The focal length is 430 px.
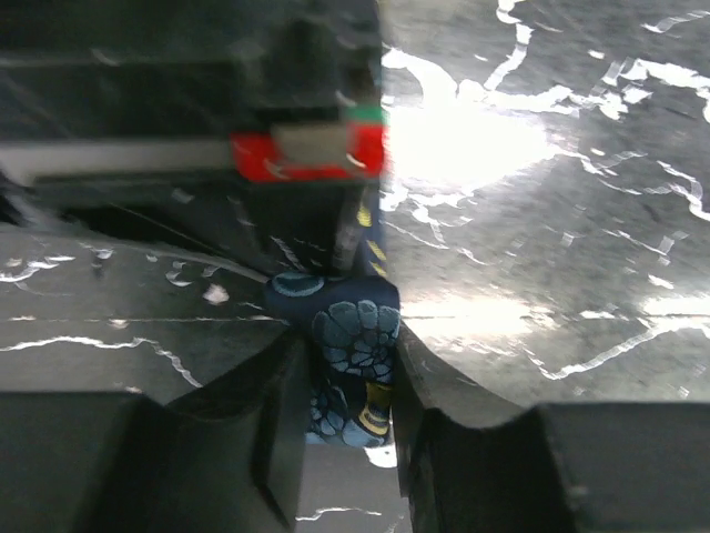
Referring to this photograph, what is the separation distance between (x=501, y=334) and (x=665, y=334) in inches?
2.66

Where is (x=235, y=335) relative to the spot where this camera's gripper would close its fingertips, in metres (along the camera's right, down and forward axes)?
(-0.041, 0.004, 0.006)

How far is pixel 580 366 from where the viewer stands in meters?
0.17

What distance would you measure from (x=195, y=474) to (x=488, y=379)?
14.0 cm

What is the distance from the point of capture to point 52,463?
31mm

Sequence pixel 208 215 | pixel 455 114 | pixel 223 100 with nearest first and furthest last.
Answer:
pixel 223 100 < pixel 208 215 < pixel 455 114

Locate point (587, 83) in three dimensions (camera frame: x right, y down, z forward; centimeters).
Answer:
(7.8, -6.3, 14.5)

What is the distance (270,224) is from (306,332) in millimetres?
37

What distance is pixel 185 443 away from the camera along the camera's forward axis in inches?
1.75

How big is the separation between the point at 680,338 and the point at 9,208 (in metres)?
0.22

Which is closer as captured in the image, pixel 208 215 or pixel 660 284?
pixel 208 215

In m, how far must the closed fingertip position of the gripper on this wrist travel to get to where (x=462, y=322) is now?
0.04

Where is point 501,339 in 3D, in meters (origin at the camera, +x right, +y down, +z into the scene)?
(0.055, 0.026, 0.164)

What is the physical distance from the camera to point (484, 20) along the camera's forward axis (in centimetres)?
13.8

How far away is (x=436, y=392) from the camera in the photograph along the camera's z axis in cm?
8.3

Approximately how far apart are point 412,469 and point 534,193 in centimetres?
10.9

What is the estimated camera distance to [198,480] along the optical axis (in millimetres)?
49

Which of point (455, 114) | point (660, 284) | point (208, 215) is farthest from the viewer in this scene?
point (660, 284)

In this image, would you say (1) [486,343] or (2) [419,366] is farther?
(1) [486,343]

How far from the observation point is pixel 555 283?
16.1 cm

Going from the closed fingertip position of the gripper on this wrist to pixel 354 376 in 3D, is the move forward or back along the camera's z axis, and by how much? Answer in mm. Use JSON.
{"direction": "back", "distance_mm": 21}

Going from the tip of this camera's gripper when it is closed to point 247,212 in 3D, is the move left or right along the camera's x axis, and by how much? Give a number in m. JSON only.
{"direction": "left", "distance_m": 0.022}

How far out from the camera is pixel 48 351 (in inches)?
5.93

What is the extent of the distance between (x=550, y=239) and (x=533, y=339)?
3.9cm

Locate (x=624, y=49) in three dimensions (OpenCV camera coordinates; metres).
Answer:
(0.090, -0.074, 0.144)

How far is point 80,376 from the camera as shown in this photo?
0.15 metres
